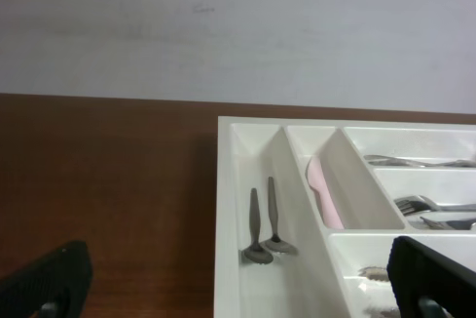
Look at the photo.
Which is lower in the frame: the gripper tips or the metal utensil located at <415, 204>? the gripper tips
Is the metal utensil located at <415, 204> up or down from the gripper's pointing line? down
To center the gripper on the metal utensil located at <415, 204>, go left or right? right
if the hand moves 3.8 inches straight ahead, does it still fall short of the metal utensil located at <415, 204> yes
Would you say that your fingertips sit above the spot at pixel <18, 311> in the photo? yes
